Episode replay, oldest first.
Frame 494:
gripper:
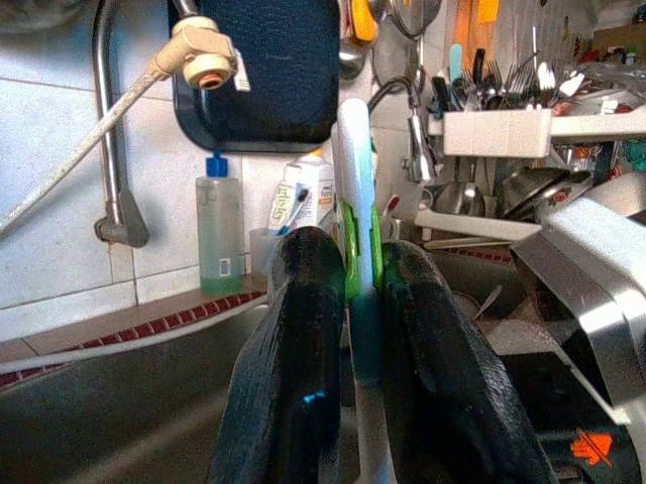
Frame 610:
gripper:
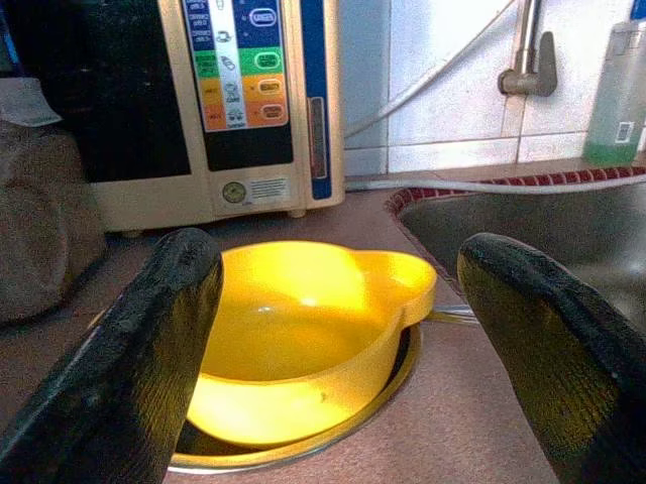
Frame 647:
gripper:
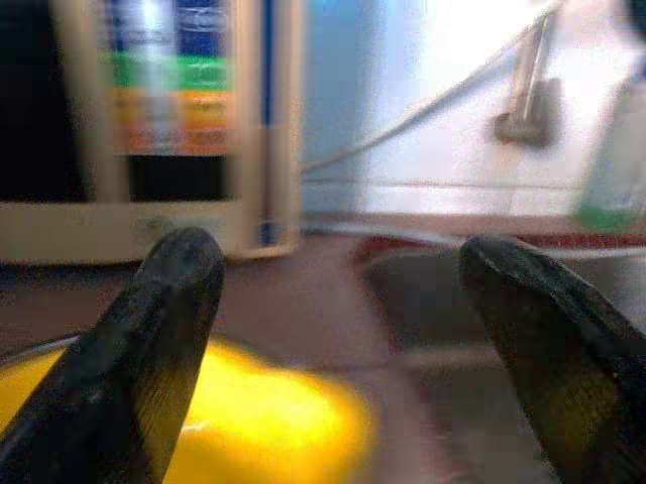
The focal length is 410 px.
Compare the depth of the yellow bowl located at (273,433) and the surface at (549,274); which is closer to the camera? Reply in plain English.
the surface at (549,274)
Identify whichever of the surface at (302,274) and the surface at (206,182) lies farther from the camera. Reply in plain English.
Farther: the surface at (302,274)
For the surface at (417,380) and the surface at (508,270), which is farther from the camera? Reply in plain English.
Farther: the surface at (417,380)
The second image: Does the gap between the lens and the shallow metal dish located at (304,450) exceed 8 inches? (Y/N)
N.
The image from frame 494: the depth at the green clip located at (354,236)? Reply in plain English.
Roughly 3.5 inches from the viewpoint.
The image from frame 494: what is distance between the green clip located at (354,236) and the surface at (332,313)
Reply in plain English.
It comes to 0.9 inches.
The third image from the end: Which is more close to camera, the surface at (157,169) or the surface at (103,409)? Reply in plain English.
It looks like the surface at (103,409) is nearer.
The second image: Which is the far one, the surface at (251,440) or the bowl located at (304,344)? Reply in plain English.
The bowl located at (304,344) is the more distant one.
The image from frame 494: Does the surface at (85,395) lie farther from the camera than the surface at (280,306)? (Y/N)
Y.
